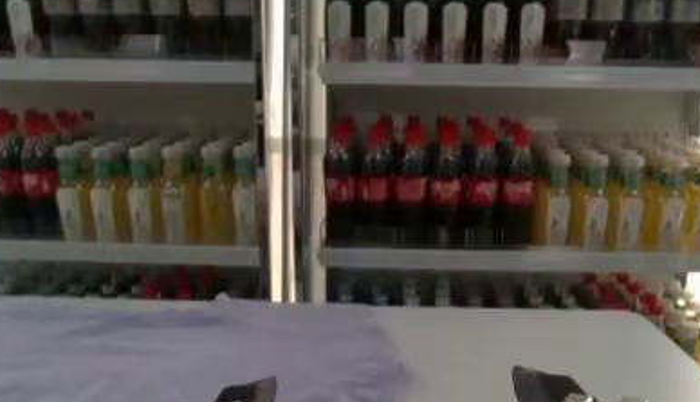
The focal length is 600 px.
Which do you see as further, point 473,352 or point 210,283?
point 210,283

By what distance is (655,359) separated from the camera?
1.533 ft

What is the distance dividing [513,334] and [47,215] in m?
0.744

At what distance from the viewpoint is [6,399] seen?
1.343 ft

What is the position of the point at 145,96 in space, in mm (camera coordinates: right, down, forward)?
(-352, -178, 1077)

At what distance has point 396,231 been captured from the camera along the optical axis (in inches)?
35.74

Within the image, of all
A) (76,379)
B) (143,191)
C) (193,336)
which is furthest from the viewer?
(143,191)

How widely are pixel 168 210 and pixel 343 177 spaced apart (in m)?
0.262

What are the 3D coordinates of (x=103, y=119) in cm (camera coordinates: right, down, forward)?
(-42.8, -13.8, 108.5)

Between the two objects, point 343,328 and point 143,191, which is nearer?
point 343,328

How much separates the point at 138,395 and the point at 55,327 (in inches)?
5.39

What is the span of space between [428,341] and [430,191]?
430 millimetres

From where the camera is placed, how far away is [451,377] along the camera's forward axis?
44.4 cm

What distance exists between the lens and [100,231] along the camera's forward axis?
917 mm

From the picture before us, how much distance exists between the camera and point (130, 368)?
0.450 meters

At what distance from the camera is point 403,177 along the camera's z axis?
892 millimetres

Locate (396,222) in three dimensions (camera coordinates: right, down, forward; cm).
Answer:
(7.1, 3.4, 90.9)

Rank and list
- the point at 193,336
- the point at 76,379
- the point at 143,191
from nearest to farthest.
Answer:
the point at 76,379, the point at 193,336, the point at 143,191

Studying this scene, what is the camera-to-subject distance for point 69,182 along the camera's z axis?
901 millimetres

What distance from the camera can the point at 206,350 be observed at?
1.563 ft

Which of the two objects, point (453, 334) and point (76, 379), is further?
point (453, 334)

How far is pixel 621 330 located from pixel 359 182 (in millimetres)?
467

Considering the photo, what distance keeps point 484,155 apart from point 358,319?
44.3 centimetres
